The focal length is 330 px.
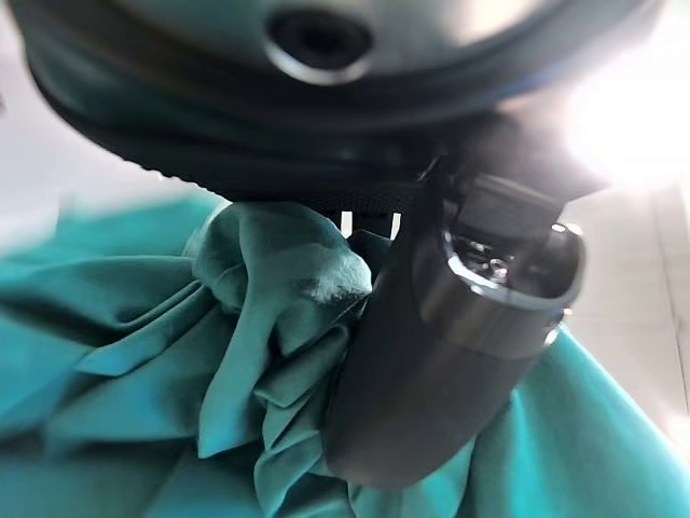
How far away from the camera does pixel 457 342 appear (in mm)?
62

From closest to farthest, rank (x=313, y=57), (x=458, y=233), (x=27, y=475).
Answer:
(x=313, y=57) → (x=458, y=233) → (x=27, y=475)

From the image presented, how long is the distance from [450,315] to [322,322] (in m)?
0.032

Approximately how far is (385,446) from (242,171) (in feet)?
0.234

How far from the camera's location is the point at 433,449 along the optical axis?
0.079 m

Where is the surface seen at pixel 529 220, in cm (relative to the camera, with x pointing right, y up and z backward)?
(3.2, 1.0, -6.2)

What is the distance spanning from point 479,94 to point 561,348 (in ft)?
0.293

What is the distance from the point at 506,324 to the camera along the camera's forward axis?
0.058 metres

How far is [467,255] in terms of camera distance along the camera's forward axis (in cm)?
6.3

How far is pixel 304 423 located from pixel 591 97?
0.086 metres

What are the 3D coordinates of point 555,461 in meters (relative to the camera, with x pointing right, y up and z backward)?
(0.056, -0.054, -0.094)

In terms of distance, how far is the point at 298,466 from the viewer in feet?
0.277

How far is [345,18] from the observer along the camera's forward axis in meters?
0.038

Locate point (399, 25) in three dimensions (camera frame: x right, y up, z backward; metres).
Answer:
(0.005, 0.029, -0.039)

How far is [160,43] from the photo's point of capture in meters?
0.042

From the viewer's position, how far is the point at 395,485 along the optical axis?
0.283ft

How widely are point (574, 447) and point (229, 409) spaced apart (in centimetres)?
9.5

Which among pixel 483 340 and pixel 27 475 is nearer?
pixel 483 340

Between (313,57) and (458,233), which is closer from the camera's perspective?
(313,57)

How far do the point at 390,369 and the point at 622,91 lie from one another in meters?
0.061

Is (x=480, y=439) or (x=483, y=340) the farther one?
(x=480, y=439)

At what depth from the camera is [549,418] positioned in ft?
0.320

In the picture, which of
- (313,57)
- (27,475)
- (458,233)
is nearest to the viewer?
(313,57)
